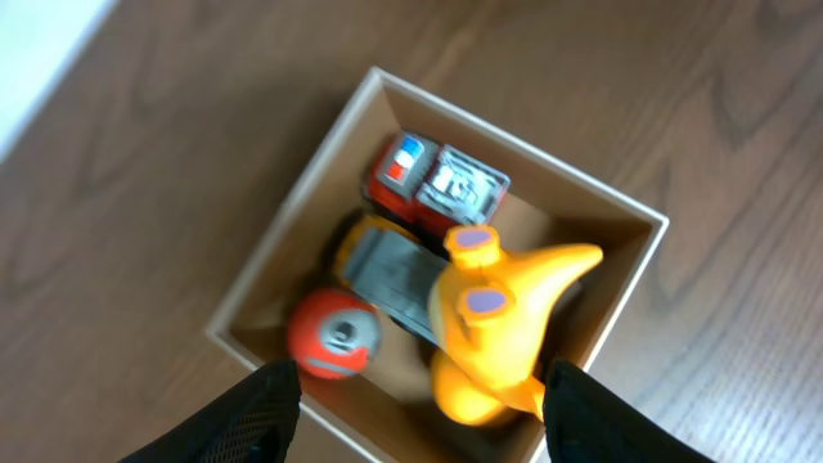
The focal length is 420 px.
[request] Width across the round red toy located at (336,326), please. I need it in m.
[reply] 0.05 m
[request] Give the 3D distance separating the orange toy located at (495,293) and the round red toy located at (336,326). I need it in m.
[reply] 0.11 m
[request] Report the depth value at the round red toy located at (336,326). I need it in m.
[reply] 0.25 m
